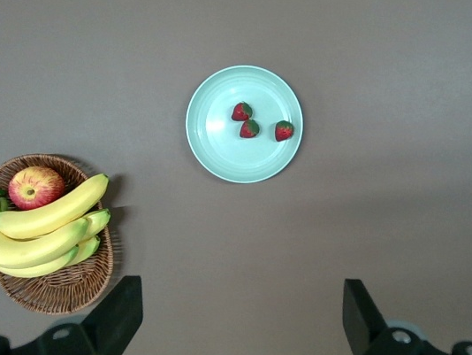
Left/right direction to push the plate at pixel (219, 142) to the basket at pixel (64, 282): left.
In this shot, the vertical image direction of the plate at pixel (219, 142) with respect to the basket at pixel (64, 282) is up.
